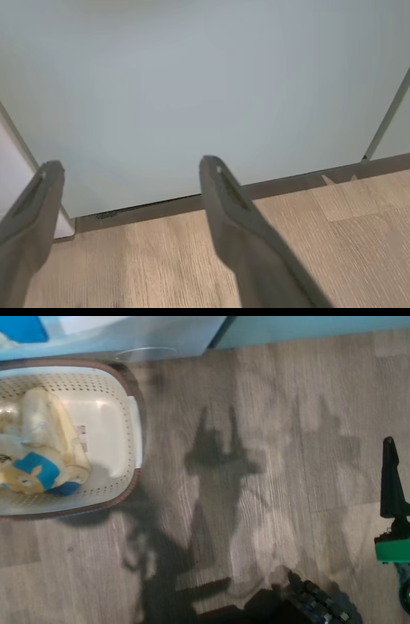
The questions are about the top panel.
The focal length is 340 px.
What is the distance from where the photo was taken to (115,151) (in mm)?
371

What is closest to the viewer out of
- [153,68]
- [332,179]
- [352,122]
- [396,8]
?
[153,68]

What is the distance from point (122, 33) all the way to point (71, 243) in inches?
15.25

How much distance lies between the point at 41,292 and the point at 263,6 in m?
0.484

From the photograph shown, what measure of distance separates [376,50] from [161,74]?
0.217 m

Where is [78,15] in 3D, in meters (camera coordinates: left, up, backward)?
(0.096, 0.107, -0.236)

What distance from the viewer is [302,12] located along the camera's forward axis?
0.976 ft

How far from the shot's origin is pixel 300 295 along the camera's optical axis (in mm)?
71

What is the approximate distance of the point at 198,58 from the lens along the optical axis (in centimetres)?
30.2

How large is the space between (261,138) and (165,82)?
158 millimetres

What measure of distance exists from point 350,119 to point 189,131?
20.0 centimetres

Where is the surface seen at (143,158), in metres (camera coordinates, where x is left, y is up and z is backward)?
(0.074, -0.007, -0.394)

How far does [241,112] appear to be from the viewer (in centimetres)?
37.6

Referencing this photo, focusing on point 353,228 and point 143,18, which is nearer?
point 143,18

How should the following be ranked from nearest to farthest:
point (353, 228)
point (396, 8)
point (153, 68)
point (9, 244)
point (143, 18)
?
1. point (9, 244)
2. point (143, 18)
3. point (153, 68)
4. point (396, 8)
5. point (353, 228)

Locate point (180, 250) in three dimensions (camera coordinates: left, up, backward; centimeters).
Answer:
(3.9, -14.8, -52.6)

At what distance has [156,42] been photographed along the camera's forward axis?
10.87 inches

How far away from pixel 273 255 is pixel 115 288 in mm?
466

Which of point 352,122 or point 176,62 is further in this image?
point 352,122

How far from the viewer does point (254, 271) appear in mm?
78

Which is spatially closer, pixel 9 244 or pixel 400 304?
pixel 9 244

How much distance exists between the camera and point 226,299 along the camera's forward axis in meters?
0.487

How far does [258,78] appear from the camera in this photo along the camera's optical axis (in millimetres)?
342
